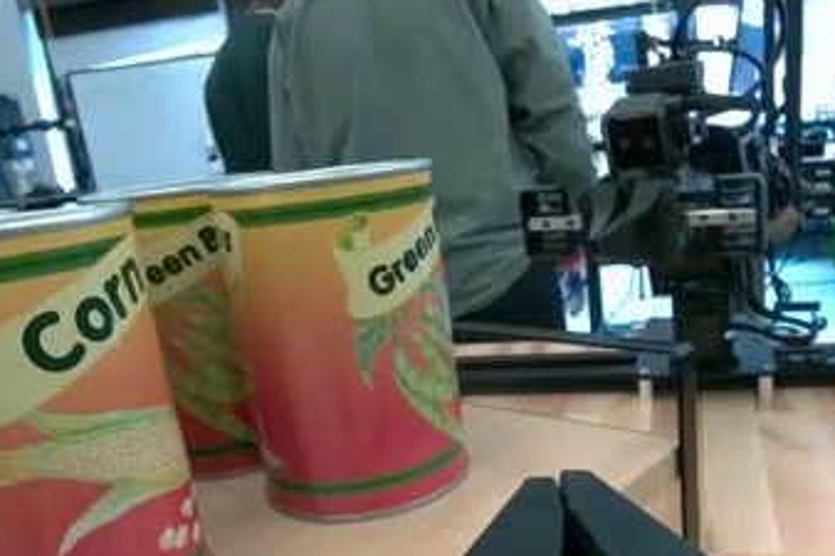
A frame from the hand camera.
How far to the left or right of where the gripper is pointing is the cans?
left by 108 millimetres
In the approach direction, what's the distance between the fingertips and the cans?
around 55 millimetres
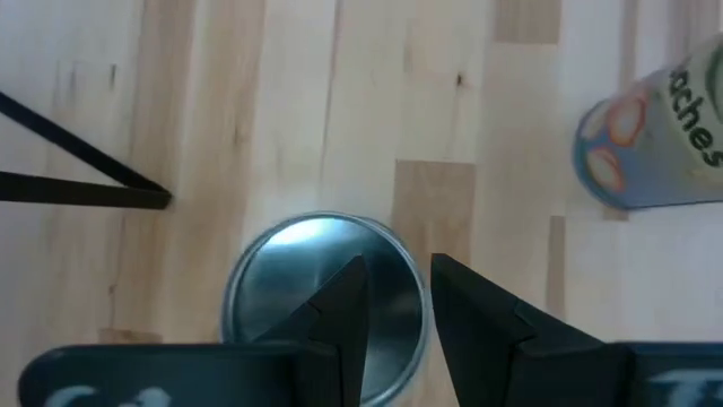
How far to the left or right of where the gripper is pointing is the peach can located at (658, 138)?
right by 107 millimetres
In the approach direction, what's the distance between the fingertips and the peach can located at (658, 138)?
around 49 millimetres
